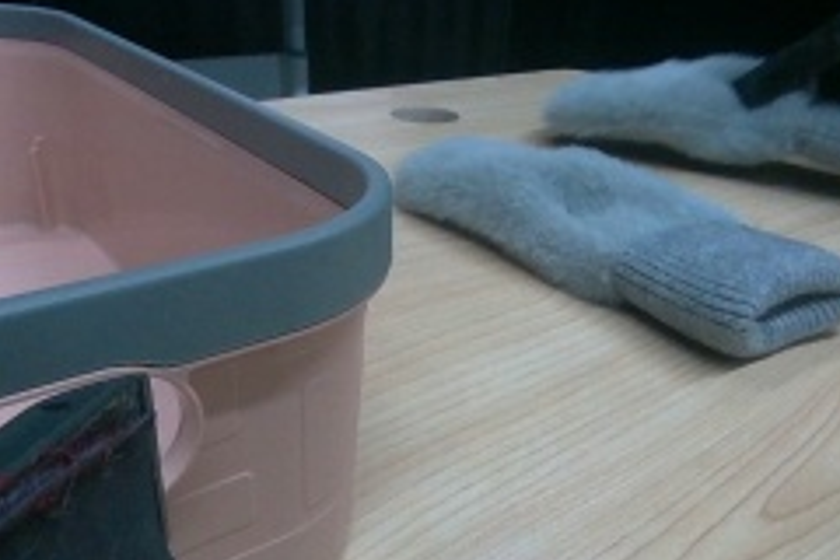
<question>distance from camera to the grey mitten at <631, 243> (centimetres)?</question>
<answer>approx. 30.5cm</answer>
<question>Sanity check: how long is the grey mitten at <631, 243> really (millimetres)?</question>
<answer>approx. 210mm</answer>
